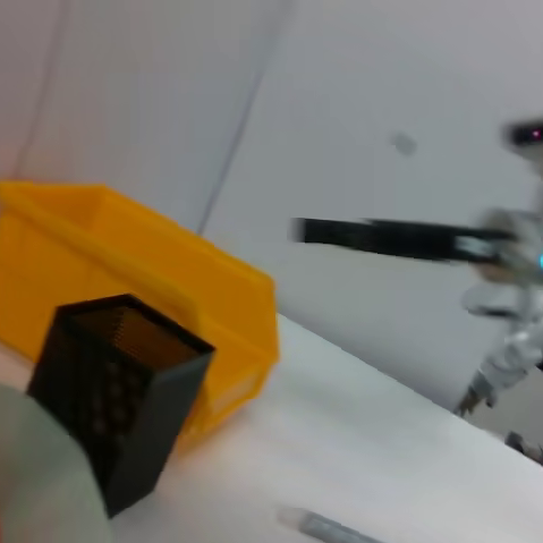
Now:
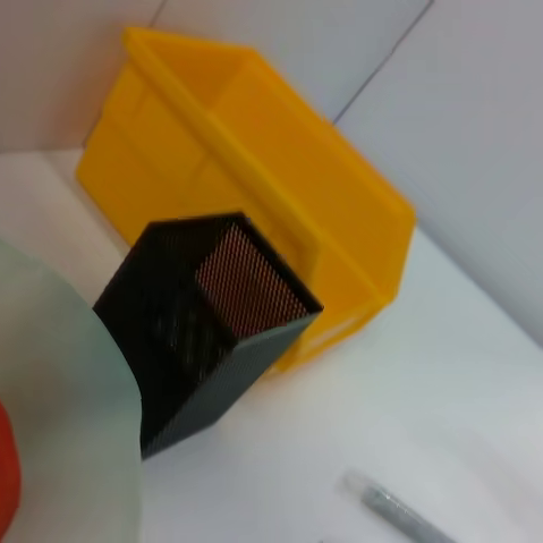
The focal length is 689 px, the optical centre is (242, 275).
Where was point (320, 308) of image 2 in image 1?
[213, 349]
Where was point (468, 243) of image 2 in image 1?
[332, 320]
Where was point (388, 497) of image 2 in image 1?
[320, 521]
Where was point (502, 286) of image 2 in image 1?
[371, 348]
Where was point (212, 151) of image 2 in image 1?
[94, 259]
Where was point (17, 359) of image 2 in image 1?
out of view
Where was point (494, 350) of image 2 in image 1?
[380, 398]
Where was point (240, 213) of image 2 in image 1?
[129, 295]
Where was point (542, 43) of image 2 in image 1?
[336, 148]
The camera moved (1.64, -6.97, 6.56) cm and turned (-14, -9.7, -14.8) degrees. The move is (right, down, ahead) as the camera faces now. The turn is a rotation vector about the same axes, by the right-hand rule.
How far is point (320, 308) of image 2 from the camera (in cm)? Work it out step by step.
In image 1: (213, 349)
Lens distortion: small
Without the rotation = (213, 349) rotated by (14, 9.7, 14.8) degrees = (333, 186)
Disparity in y = 186 - 308 = -122 px
Pixels from centre = 186 - 275 = -89 px
Depth = (focal length * move down - pixels from centre * move ahead) / disparity = (689 * (-6.97) - (-89) * 6.56) / (-122) = (-4802.33 - (-583.84)) / (-122) = -4218.49 / (-122) = 34.6 cm
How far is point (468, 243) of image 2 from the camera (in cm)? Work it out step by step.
In image 1: (332, 320)
Lens distortion: small
Without the rotation = (332, 320) rotated by (14, 9.7, 14.8) degrees = (462, 189)
Disparity in y = 189 - 243 = -54 px
Pixels from centre = 189 - 275 = -86 px
Depth = (focal length * move down - pixels from centre * move ahead) / disparity = (689 * (-6.97) - (-86) * 6.56) / (-54) = (-4802.33 - (-564.16)) / (-54) = -4238.17 / (-54) = 78.5 cm
